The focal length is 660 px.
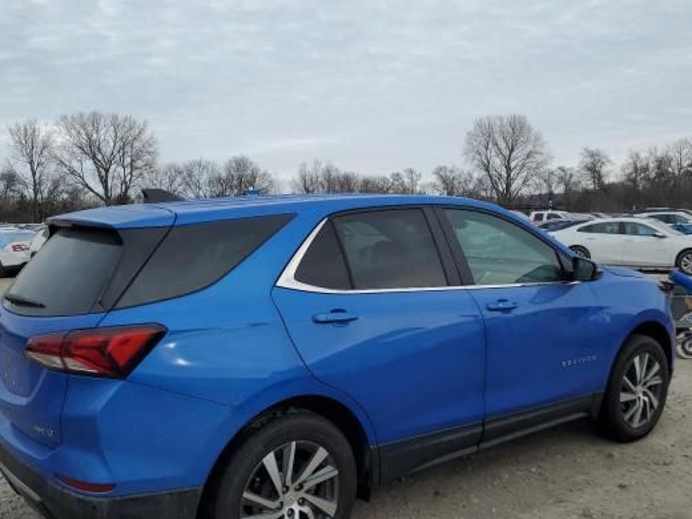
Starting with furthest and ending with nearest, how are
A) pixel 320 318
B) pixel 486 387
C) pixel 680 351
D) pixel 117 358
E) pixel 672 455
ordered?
pixel 680 351 → pixel 672 455 → pixel 486 387 → pixel 320 318 → pixel 117 358

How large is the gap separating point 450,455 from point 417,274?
3.18ft

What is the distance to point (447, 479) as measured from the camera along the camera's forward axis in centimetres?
406

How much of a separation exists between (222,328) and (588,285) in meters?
2.63

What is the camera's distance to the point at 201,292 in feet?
9.00

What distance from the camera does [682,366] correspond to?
6.84 meters

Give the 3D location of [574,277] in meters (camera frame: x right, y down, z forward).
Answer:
(1.43, 0.11, 4.20)

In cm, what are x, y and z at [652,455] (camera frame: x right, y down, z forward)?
(203, 130, 443)

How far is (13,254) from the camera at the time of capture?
19.1 metres

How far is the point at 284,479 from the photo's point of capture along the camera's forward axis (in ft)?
9.44

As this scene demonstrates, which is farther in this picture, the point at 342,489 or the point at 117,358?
the point at 342,489

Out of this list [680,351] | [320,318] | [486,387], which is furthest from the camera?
[680,351]

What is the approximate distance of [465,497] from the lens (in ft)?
12.6

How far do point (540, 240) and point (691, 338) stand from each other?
3959mm

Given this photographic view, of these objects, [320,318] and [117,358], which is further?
[320,318]

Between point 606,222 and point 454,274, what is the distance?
1628cm

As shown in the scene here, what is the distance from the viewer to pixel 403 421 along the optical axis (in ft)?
10.7

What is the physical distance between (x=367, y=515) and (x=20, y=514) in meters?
1.92

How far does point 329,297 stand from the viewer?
3057 millimetres

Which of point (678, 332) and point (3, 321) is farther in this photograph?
point (678, 332)

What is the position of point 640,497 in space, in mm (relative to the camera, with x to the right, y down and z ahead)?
(1682, 1357, 3824)

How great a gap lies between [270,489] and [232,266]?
98 centimetres

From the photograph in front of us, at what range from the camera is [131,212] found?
3.06 m
